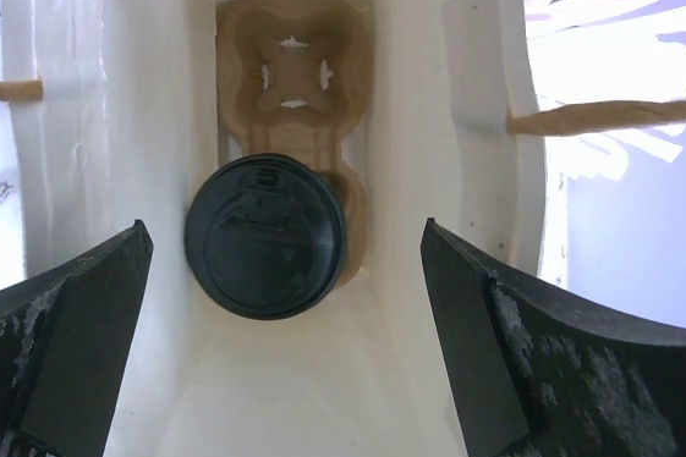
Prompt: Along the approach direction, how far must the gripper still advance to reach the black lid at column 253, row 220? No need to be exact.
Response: 6 centimetres ahead.

